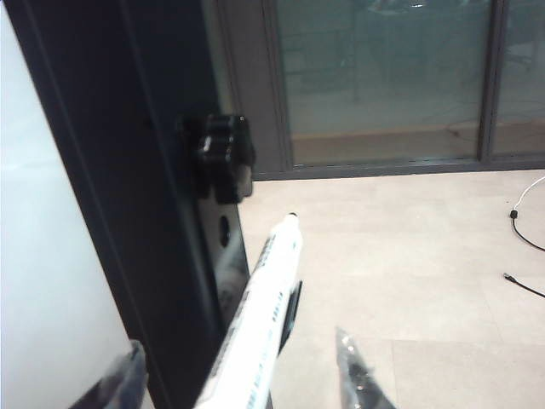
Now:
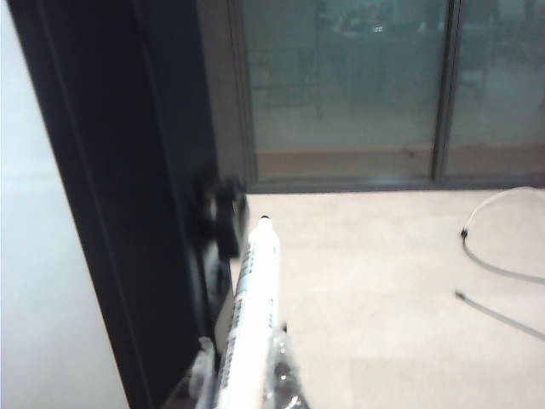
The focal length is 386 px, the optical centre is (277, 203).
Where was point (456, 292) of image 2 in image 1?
[505, 275]
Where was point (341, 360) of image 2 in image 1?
[382, 343]
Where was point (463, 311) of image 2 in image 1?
[513, 294]
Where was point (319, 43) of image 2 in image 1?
[355, 23]
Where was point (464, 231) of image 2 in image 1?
[513, 212]
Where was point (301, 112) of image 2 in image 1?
[338, 95]
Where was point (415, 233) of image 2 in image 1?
[459, 216]
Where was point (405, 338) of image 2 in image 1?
[450, 321]
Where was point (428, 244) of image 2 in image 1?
[474, 226]
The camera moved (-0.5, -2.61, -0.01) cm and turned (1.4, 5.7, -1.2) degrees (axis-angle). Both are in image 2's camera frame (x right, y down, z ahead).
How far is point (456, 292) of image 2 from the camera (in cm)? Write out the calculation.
In image 1: (505, 275)
Lens distortion: small
Without the rotation = (505, 275) rotated by (-1.4, -5.7, 1.2) degrees = (455, 285)
Shift in y = 285 - 292 = -7 px, too small to triangulate
Depth ≈ 142.2 cm
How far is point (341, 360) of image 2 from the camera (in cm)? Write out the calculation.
In image 1: (382, 343)
Lens distortion: small
Without the rotation = (382, 343) rotated by (-1.4, -5.7, 1.2) degrees = (339, 352)
Shift in y = 352 - 360 = -8 px, too small to triangulate
Depth ≈ 117.4 cm
